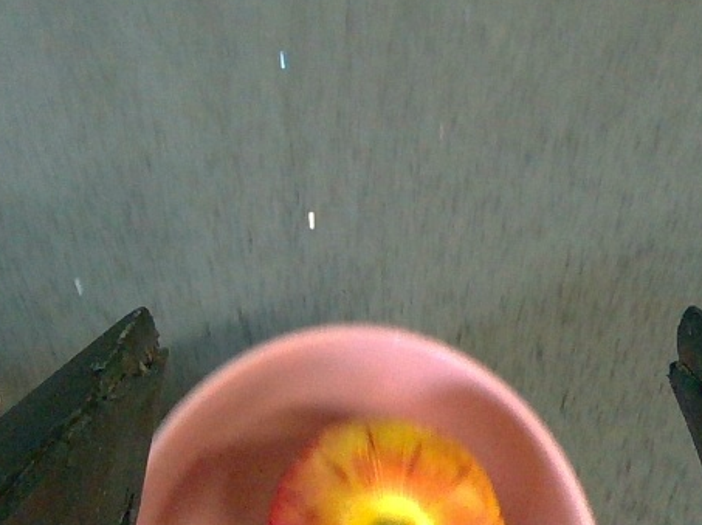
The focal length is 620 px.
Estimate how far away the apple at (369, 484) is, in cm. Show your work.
Physical size ≈ 5.7 cm
Opposite edges: (279, 484), (492, 484)
Apparent size = 492 - 279 = 213 px
Distance from the camera = focal length × physical size / apparent size = 620 × 5.7 / 213 = 16.6 cm
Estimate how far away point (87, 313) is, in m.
0.242
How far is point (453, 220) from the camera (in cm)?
28.7
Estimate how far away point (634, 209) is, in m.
0.302
